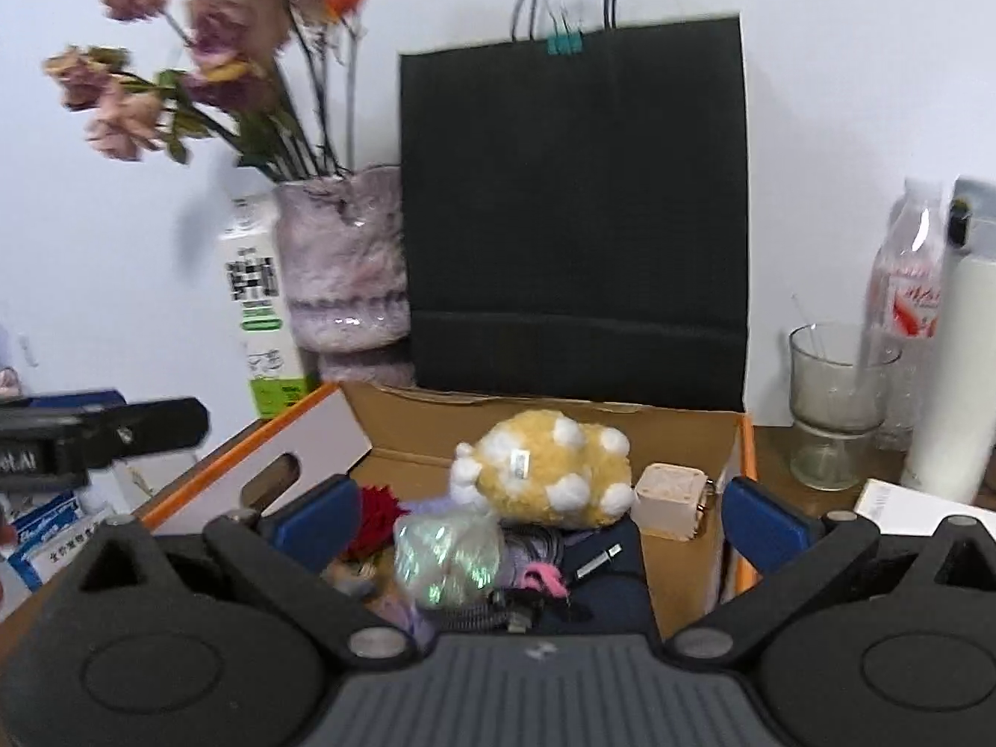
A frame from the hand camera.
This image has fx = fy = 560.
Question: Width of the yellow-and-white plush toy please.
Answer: 5.4 cm

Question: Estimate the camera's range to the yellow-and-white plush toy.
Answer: 24.9 cm

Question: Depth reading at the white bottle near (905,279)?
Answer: 35.8 cm

